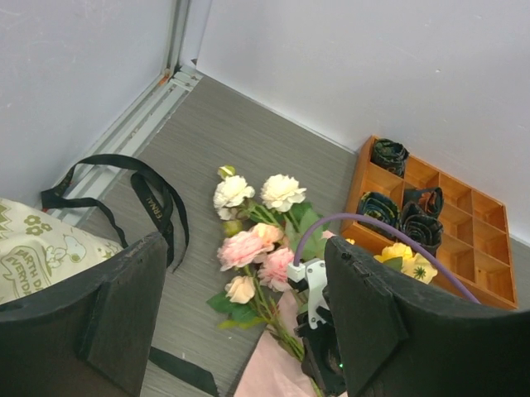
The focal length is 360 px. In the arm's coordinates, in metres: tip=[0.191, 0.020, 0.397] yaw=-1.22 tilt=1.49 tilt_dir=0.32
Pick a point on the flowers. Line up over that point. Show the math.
Flowers: at (255, 248)
Spot straight below the gripper: (150, 381)
Offset right in the image ≈ 0.116 m
Offset up in the image ≈ 0.172 m
Image right, in the arm's axes = (cos(yaw), sin(yaw)) = (cos(-1.22), sin(-1.22)) = (0.344, -0.939)
Image up, in the arm's axes = (-sin(yaw), cos(yaw)) = (0.939, 0.344)
Move = offset right × image right + offset up × image up = 0.116 × (0.344, -0.939) + 0.172 × (0.939, 0.344) = (0.201, -0.050) m
Target = tip + move = (0.191, 0.020) + (0.201, -0.050) = (0.392, -0.030) m
Distance to move = √(0.201² + (-0.050)²) = 0.207 m
Lined up to begin with (within 0.02 m)? 0.207 ≥ 0.02, so no
